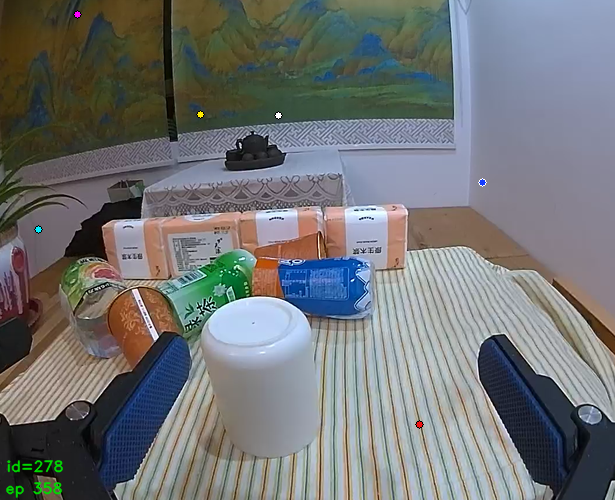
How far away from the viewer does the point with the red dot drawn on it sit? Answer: 0.8ft
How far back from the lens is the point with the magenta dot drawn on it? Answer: 4.9ft
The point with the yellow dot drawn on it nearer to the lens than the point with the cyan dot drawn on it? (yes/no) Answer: Yes
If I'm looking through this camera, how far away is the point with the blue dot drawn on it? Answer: 5.3ft
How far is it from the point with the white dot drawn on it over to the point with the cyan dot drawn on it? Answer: 6.1ft
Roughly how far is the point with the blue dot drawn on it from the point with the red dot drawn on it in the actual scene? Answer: 5.4ft
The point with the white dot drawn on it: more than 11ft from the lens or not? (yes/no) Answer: No
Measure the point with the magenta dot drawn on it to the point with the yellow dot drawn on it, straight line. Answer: 3.7ft
